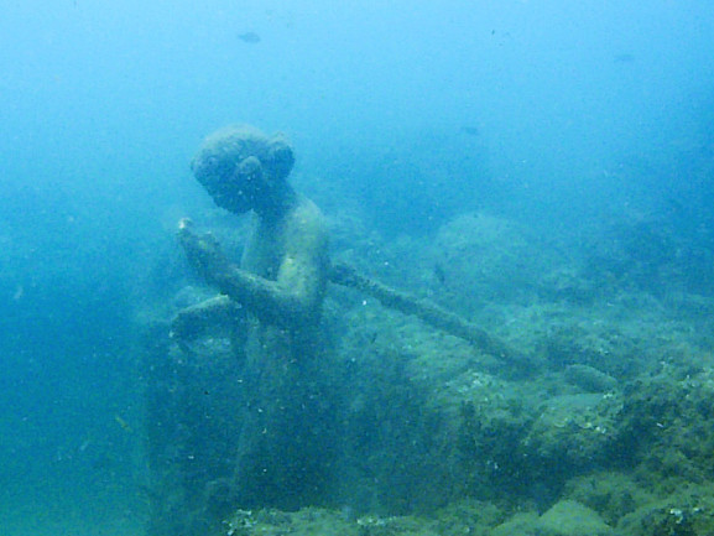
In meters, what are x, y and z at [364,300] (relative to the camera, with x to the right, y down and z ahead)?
(0.13, 0.58, 7.90)

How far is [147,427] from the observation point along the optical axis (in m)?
7.35

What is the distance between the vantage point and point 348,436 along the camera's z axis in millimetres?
5159

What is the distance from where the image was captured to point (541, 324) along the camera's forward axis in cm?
707

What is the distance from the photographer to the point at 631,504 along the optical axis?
8.33 ft

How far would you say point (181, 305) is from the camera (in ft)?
28.0

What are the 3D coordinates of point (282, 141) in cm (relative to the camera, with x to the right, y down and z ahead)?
(-96, -162, 563)

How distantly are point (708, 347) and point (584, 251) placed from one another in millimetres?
5729

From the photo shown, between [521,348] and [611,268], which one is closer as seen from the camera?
[521,348]

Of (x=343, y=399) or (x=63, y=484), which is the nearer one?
(x=343, y=399)

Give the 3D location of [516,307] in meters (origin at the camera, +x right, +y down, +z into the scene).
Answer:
(3.02, 0.75, 8.40)

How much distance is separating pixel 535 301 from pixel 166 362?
7.22m

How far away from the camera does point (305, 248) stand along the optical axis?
16.8 ft

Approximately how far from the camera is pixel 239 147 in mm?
5356

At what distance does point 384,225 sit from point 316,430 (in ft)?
38.2

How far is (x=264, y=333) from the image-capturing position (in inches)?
208

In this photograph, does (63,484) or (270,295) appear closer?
(270,295)

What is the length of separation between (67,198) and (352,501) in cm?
3034

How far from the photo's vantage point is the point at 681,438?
272 cm

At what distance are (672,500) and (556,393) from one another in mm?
2353

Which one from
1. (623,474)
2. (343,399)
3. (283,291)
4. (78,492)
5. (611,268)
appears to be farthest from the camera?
(611,268)

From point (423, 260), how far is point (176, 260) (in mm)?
6495

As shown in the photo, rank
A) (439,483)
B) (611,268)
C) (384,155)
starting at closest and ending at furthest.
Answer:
(439,483) → (611,268) → (384,155)
